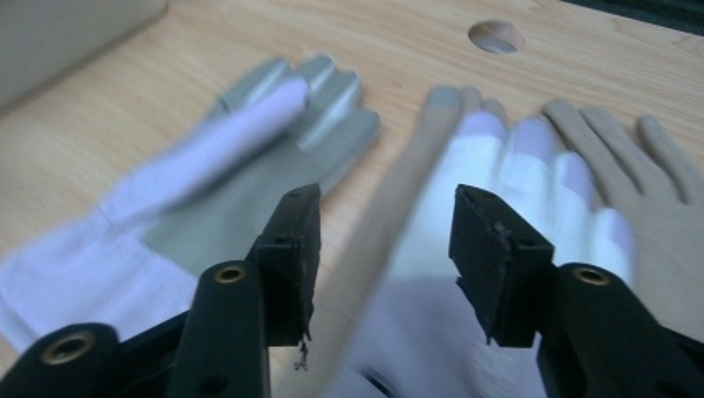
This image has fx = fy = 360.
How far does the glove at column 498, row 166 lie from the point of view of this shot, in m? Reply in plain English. Along the camera's viewing axis, the glove at column 498, row 166 is 0.182m out.
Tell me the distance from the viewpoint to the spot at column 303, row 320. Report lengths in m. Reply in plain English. The spot at column 303, row 320 has a depth from the camera of 0.077m.
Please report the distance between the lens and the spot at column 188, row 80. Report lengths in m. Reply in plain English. Measured from the camera, the spot at column 188, row 80 is 0.299m away.
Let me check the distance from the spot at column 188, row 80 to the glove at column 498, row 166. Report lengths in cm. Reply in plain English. From the spot at column 188, row 80 to the glove at column 498, row 166 it is 25.4cm.
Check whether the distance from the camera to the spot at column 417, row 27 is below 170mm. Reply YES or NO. NO
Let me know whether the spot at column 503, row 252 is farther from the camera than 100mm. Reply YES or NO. NO
